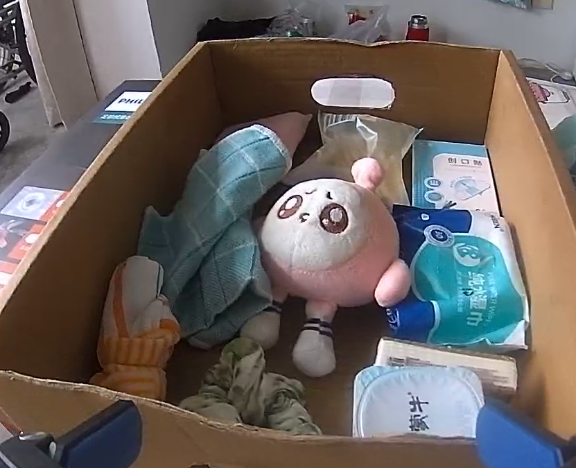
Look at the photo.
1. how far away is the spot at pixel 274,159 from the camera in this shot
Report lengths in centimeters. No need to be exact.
37
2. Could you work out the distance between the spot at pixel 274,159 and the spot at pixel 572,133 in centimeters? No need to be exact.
24
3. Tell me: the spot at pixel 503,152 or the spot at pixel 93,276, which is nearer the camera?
spot at pixel 93,276
